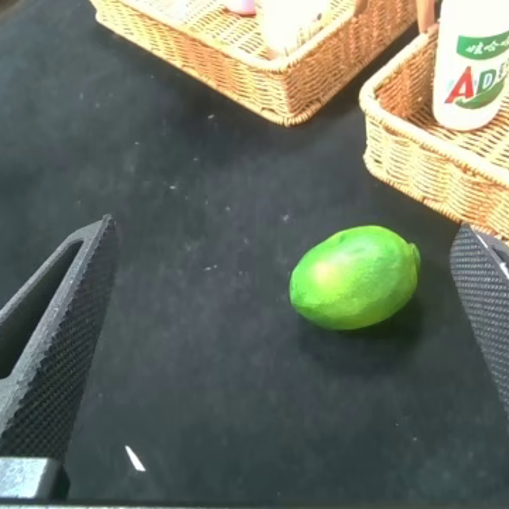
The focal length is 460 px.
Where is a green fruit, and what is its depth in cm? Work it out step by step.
Pixel: (355, 273)
Opposite edges: (291, 277), (416, 277)
Size in pixels = 416 − 291 = 125 px
True size ≈ 7.6 cm
Distance = focal length × true size ÷ size in pixels = 460 × 7.6 ÷ 125 = 28.0 cm
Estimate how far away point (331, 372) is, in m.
0.30
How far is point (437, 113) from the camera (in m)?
0.37
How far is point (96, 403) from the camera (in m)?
0.34
